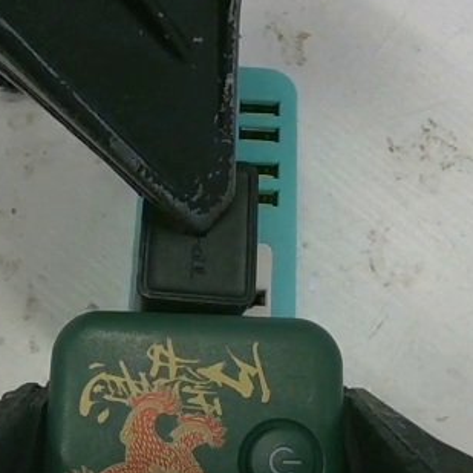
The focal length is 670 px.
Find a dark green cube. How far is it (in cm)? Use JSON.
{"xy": [193, 472], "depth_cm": 11.8}
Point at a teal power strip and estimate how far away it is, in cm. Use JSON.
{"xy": [265, 89], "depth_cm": 21.2}
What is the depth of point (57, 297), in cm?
22.3
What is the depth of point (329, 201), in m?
0.236
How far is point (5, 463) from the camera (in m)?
0.109
